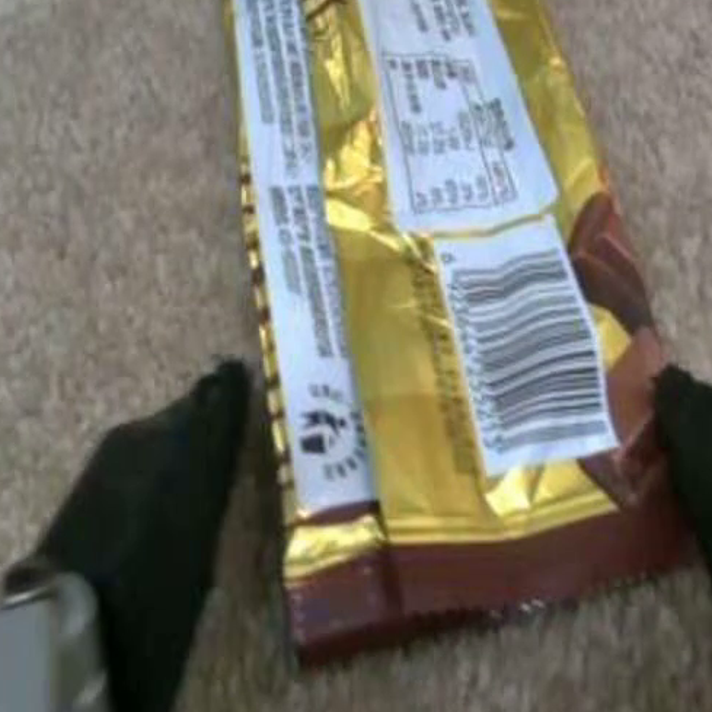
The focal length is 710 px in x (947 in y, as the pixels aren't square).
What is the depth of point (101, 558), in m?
0.081
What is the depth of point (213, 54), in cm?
16.3
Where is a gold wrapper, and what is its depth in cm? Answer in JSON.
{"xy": [427, 251], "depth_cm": 13.4}
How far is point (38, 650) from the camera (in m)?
0.070
